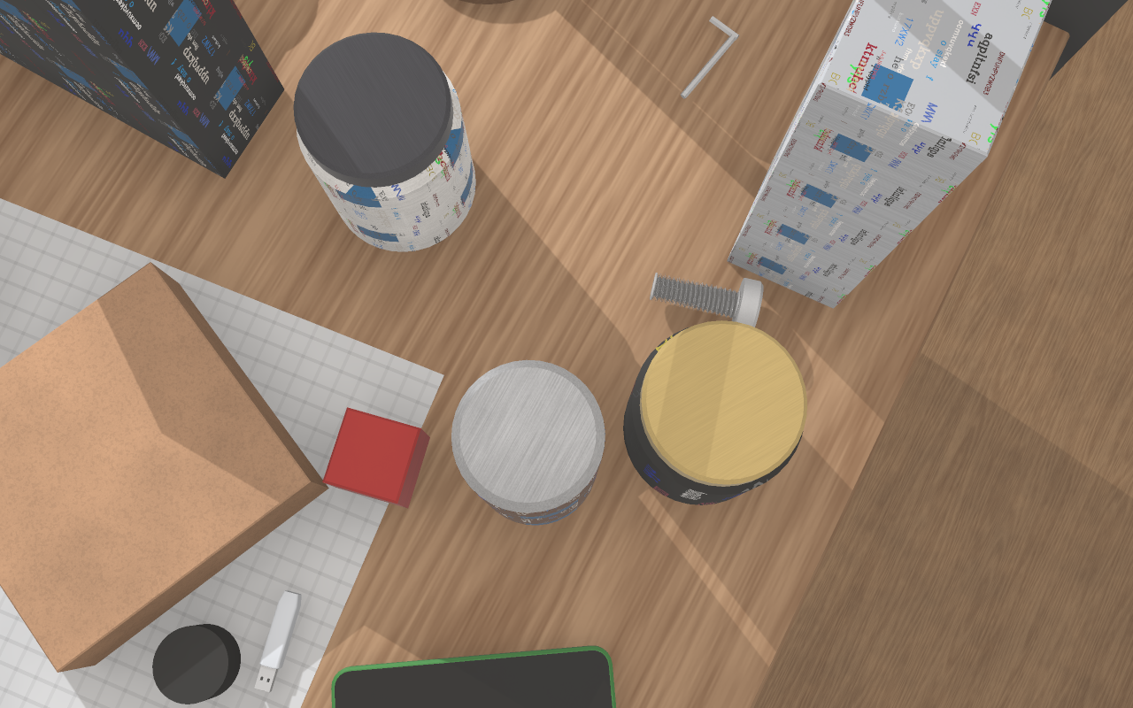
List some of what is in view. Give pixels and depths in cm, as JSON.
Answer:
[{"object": "box", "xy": [884, 136], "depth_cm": 39.3}, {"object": "jar", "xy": [386, 140], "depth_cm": 49.1}]

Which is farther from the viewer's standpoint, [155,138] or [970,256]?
[970,256]

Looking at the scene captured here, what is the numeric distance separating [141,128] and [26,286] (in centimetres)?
10.8

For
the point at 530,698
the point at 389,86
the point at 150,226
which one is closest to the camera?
the point at 389,86

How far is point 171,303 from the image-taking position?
1.787 ft

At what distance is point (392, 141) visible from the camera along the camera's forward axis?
491mm

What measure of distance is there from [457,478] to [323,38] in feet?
0.885

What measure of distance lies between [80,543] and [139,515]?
31mm

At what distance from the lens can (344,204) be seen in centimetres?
52.9

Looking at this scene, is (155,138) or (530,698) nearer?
(530,698)

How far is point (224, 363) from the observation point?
53.9 centimetres

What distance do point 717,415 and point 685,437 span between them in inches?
0.69

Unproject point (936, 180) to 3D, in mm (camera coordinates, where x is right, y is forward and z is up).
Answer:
(141, 406, 66)

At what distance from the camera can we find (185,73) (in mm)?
513

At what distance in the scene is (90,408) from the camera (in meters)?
0.533

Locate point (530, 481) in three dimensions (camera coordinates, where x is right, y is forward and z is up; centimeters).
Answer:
(-1.5, 44.8, -5.4)

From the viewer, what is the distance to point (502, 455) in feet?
1.478

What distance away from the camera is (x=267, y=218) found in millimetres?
600
